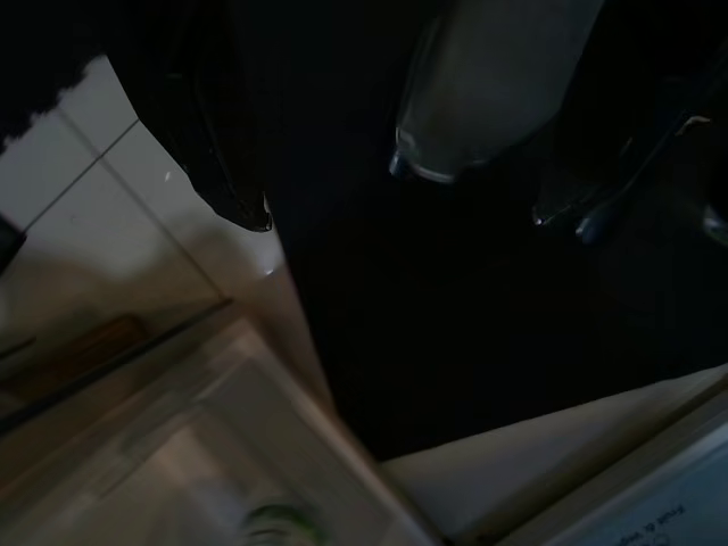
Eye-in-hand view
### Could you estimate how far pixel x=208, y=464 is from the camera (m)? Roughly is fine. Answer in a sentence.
The z-distance from the camera to pixel x=208, y=464 is 0.33 m.

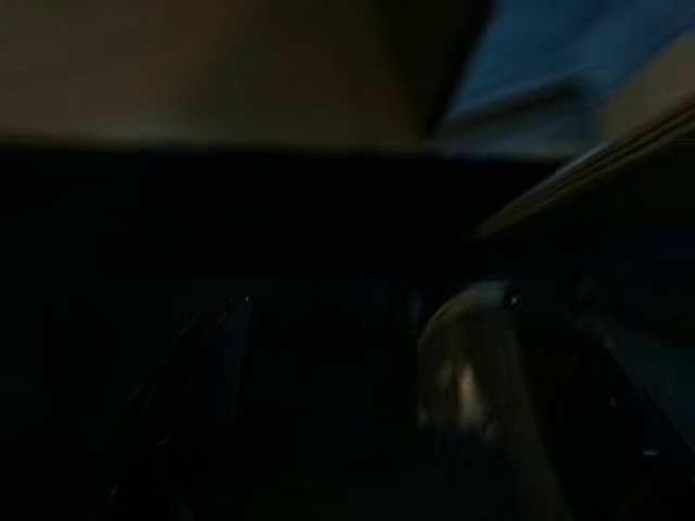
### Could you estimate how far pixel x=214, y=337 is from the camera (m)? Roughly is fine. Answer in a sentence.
The z-distance from the camera to pixel x=214, y=337 is 0.09 m.

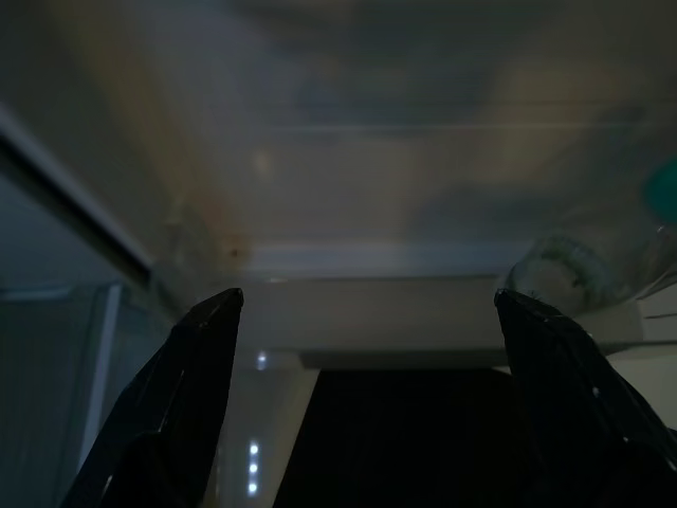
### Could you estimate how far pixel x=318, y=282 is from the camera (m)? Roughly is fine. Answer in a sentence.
The z-distance from the camera to pixel x=318, y=282 is 0.38 m.

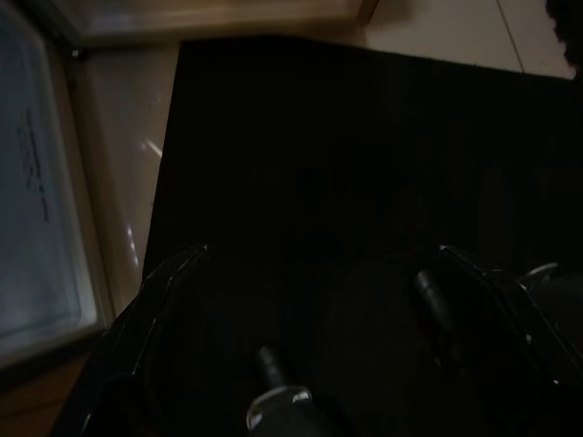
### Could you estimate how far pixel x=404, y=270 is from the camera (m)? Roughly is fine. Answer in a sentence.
The z-distance from the camera to pixel x=404, y=270 is 0.66 m.

